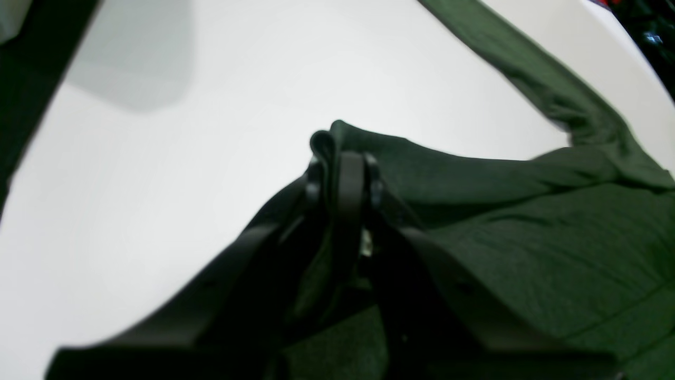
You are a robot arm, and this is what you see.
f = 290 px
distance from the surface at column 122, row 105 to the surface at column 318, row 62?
about 176 mm

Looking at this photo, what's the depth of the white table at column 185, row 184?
about 201 mm

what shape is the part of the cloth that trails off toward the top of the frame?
It's a long, narrow strip.

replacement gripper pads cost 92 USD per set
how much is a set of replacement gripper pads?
A set costs 92 USD.

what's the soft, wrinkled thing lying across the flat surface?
a piece of dark fabric

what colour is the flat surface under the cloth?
The surface is white.

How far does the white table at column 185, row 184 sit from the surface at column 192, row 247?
about 46 mm

